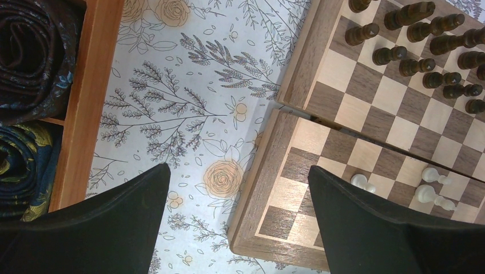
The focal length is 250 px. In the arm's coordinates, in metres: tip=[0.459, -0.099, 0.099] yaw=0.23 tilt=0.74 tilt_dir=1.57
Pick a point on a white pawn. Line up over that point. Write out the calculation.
White pawn: at (425, 193)
Spot straight below the gripper: (221, 144)
Error right in the image ≈ 0.207 m
Error up in the image ≈ -0.051 m
Image right, in the arm's axes = (cos(yaw), sin(yaw)) = (cos(0.23), sin(0.23)) = (0.974, 0.228)
Image up, in the arm's axes = (-sin(yaw), cos(yaw)) = (-0.228, 0.974)
Move = error right * image right + error up * image up = 0.207 * (0.974, 0.228) + (-0.051) * (-0.228, 0.974) = (0.213, -0.002) m
New position = tip + move = (0.459, -0.099) + (0.213, -0.002) = (0.672, -0.101) m
Length of the move = sqrt(0.213^2 + (-0.002)^2) = 0.213 m
Lined up before moving (within 0.02 m)? 0.213 >= 0.02, so no
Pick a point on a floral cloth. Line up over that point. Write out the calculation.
Floral cloth: at (204, 49)
Spot straight below the gripper: (221, 144)
Error right in the image ≈ -0.016 m
Error up in the image ≈ 0.087 m
Image right, in the arm's axes = (cos(yaw), sin(yaw)) = (cos(0.23), sin(0.23)) = (0.974, 0.228)
Image up, in the arm's axes = (-sin(yaw), cos(yaw)) = (-0.228, 0.974)
Move = error right * image right + error up * image up = -0.016 * (0.974, 0.228) + 0.087 * (-0.228, 0.974) = (-0.035, 0.081) m
New position = tip + move = (0.459, -0.099) + (-0.035, 0.081) = (0.424, -0.018) m
Length of the move = sqrt((-0.035)^2 + 0.081^2) = 0.088 m
Lined up before moving (within 0.02 m)? 0.088 >= 0.02, so no
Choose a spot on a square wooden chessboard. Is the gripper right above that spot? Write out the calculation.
Square wooden chessboard: at (273, 228)
Spot straight below the gripper: (221, 144)
Error right in the image ≈ 0.046 m
Error up in the image ≈ -0.080 m
Image right, in the arm's axes = (cos(yaw), sin(yaw)) = (cos(0.23), sin(0.23)) = (0.974, 0.228)
Image up, in the arm's axes = (-sin(yaw), cos(yaw)) = (-0.228, 0.974)
Move = error right * image right + error up * image up = 0.046 * (0.974, 0.228) + (-0.080) * (-0.228, 0.974) = (0.063, -0.067) m
New position = tip + move = (0.459, -0.099) + (0.063, -0.067) = (0.522, -0.166) m
Length of the move = sqrt(0.063^2 + (-0.067)^2) = 0.092 m
Lined up (within 0.02 m)? 0.092 >= 0.02, so no
